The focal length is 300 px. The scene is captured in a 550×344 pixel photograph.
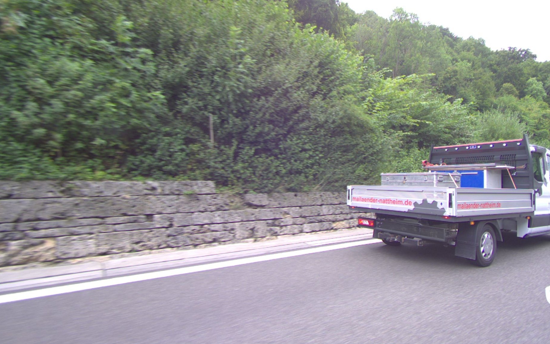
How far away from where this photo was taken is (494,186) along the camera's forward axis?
5.25m

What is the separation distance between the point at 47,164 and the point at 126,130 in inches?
60.2

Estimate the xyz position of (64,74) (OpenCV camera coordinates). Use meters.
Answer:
(-4.02, -1.79, 5.61)

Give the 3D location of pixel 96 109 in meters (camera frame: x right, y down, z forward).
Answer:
(-3.40, -1.15, 5.60)

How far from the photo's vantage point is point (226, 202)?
6.66m

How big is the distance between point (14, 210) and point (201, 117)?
387cm

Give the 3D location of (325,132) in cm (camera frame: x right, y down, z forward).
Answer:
(148, -111, 866)

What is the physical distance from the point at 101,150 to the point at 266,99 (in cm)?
409

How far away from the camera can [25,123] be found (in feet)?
17.3

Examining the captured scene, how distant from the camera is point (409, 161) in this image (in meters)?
6.06

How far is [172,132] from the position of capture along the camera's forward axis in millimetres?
6464

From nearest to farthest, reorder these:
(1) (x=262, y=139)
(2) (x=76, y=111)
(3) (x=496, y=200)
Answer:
(3) (x=496, y=200) < (2) (x=76, y=111) < (1) (x=262, y=139)

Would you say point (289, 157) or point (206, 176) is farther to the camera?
point (289, 157)

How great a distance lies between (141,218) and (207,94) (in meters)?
3.21

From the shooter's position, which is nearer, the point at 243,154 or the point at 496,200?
the point at 496,200

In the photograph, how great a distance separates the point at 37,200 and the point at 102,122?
5.66ft

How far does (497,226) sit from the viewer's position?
5.33 m

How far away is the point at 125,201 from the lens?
5591 mm

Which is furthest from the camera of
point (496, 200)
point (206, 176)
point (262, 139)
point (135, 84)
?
point (262, 139)

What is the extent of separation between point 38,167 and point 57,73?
186 cm

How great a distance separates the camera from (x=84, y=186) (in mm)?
5333

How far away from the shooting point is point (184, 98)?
721 cm
